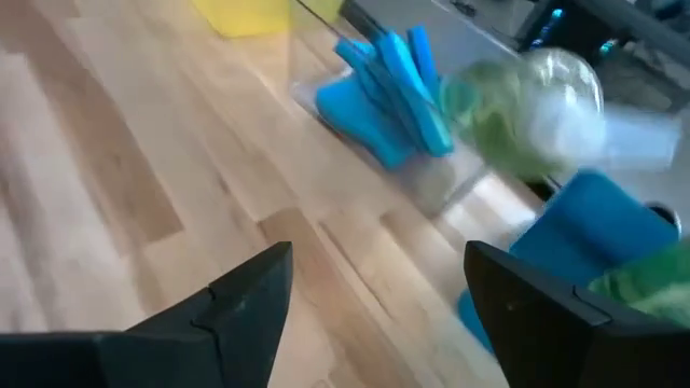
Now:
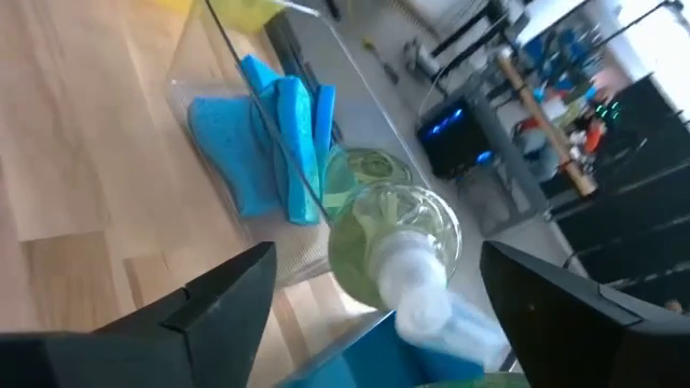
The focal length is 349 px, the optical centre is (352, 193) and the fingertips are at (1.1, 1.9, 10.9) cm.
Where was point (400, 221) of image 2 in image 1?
[530, 89]
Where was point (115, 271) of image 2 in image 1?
[316, 230]
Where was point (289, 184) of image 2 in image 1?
[418, 122]
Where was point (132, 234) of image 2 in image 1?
[315, 202]
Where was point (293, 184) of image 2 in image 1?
[422, 119]
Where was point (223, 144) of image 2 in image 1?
[351, 115]
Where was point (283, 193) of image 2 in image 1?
[415, 135]
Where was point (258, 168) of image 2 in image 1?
[385, 124]
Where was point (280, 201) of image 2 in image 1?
[415, 144]
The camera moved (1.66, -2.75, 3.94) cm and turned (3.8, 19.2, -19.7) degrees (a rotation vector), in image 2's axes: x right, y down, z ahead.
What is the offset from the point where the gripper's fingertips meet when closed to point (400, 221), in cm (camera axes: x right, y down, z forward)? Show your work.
Match in image 1: (530, 89)
Lens distortion: small
Without the rotation = (530, 89) rotated by (-3.8, -19.2, 19.7) degrees = (418, 163)
Shift in y = 163 − 221 = -58 px
Pixels from centre = 163 − 193 = -30 px
Depth = (focal length × move down − pixels from centre × move ahead) / shift = (349 × (-2.75) − (-30) × 3.94) / (-58) = (-959.75 − (-118.2)) / (-58) = -841.55 / (-58) = 14.5 cm
Right of the camera = (x − centre x) × depth / focal length = (400 − 352) × 14.5 / 349 = 2.0 cm
Down from the camera = (y − centre y) × depth / focal length = (221 − 193) × 14.5 / 349 = 1.2 cm
Offset = (right, down, depth) − fingertips = (2.0, 1.2, 14.5) − (1.1, 1.9, 10.9) = (0.9, -0.7, 3.6) cm
Between the fingers? no
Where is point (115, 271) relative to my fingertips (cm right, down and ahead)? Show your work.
Match in image 1: (316, 230)
Lens distortion: small
Without the rotation = (316, 230) rotated by (-3.8, -19.2, 19.7) degrees = (174, 221)
Shift in x = 174 − 115 = 59 px
Pixels from centre = 174 − 352 = -178 px
Depth = (focal length × move right − pixels from centre × move ahead) / shift = (349 × 1.66 − (-178) × 3.94) / 59 = (579.34 − (-701.32)) / 59 = 1280.66 / 59 = 21.7 cm
Right of the camera ≈ -14.9 cm
Down from the camera ≈ 4.9 cm
Offset = (right, down, depth) − fingertips = (-14.9, 4.9, 21.7) − (1.1, 1.9, 10.9) = (-16.0, 3.0, 10.8) cm
Between the fingers? no
